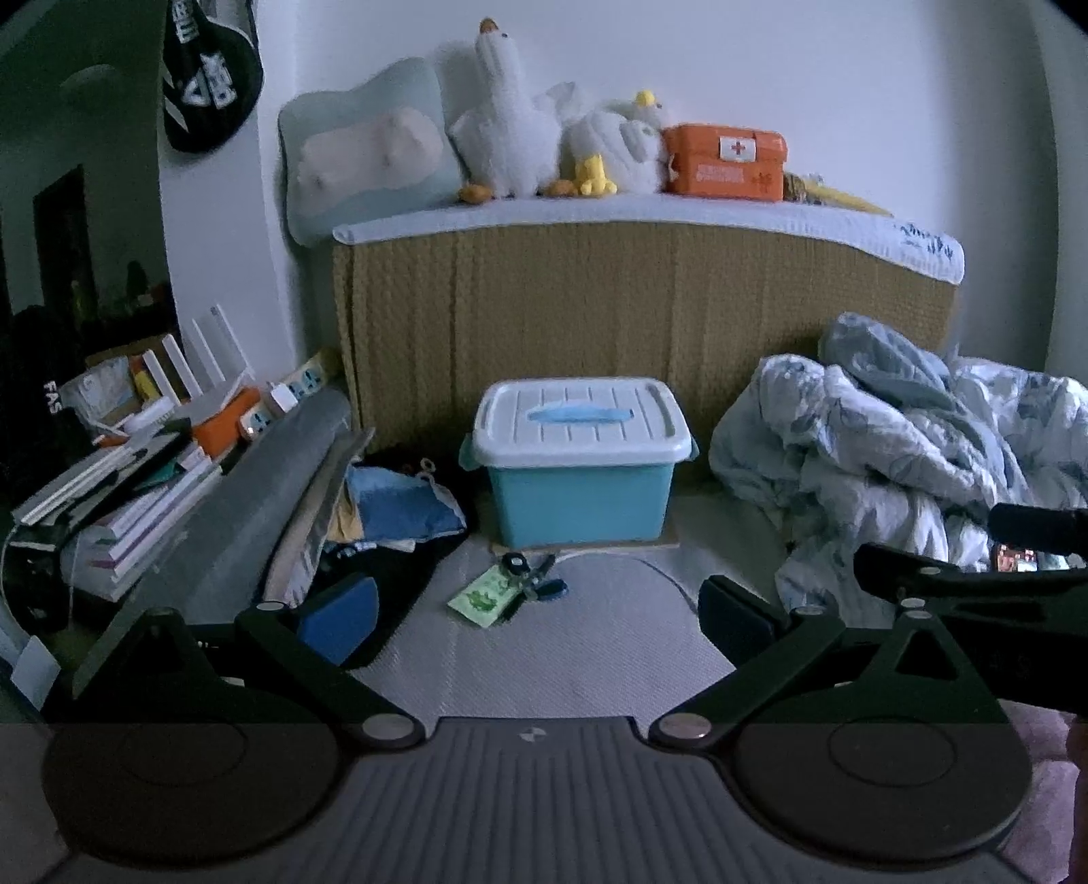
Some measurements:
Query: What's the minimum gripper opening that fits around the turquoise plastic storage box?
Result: That'd be about 9.4in.
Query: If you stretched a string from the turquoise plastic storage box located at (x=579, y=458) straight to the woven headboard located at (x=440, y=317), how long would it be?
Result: ~13.5in
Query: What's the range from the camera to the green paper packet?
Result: Roughly 23.3in.
